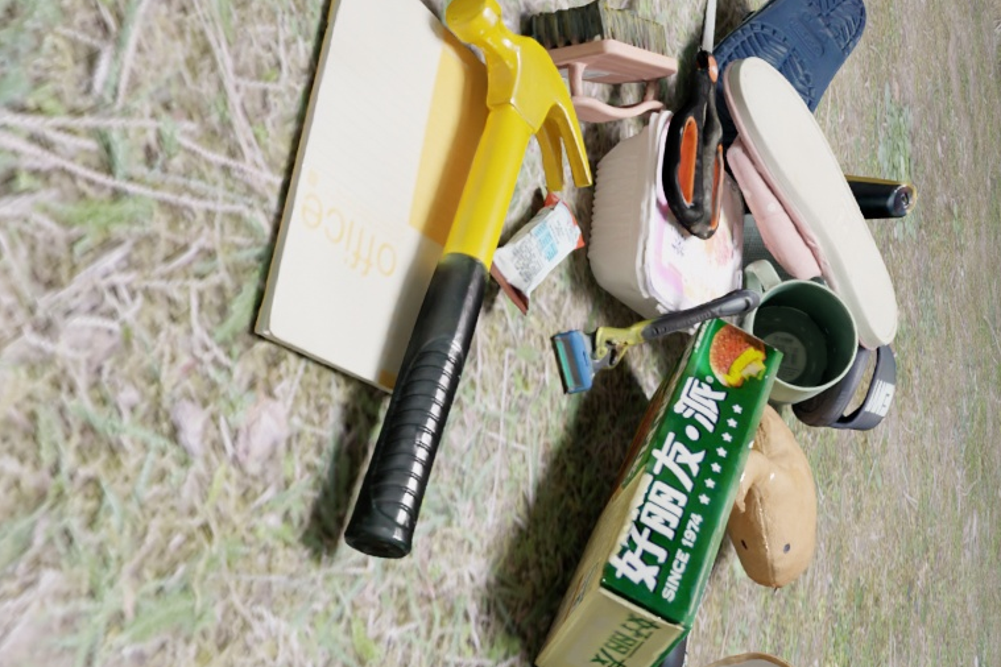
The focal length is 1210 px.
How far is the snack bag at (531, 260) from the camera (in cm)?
73.4
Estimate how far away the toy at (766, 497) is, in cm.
92.9
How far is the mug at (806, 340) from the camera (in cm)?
94.1
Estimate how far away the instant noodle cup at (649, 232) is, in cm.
87.6
